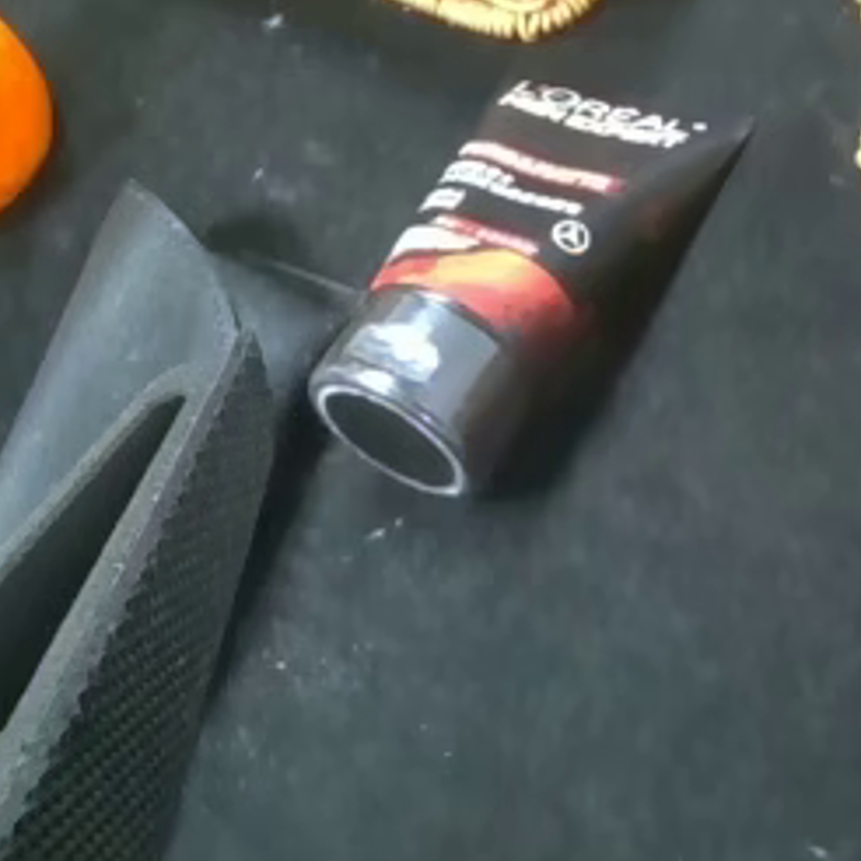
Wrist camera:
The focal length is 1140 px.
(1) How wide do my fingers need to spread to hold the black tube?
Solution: About 2.5 in
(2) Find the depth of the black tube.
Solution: About 10.6 in
